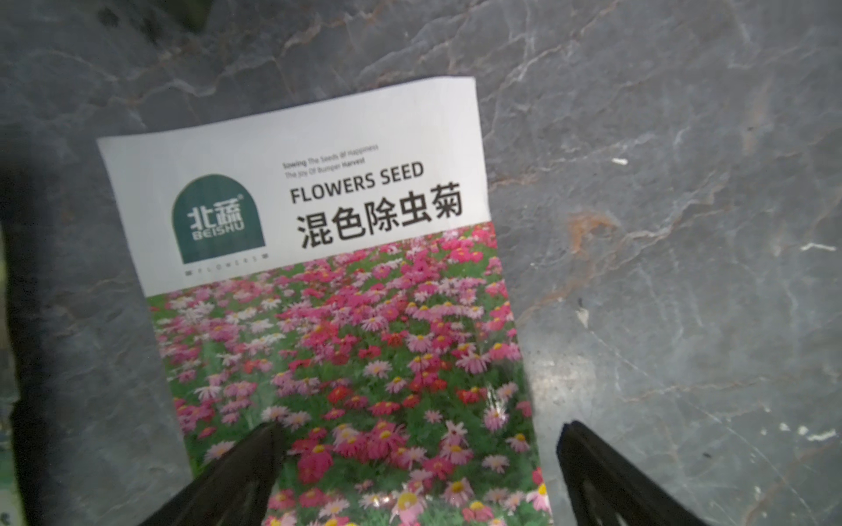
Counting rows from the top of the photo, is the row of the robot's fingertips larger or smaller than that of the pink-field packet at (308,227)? The row number is larger for the robot's fingertips.
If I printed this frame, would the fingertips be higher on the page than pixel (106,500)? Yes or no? Yes.
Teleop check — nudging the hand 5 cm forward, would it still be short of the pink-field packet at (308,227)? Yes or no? no
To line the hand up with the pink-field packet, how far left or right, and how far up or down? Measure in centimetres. 3.4 cm left and 5.7 cm up, roughly.
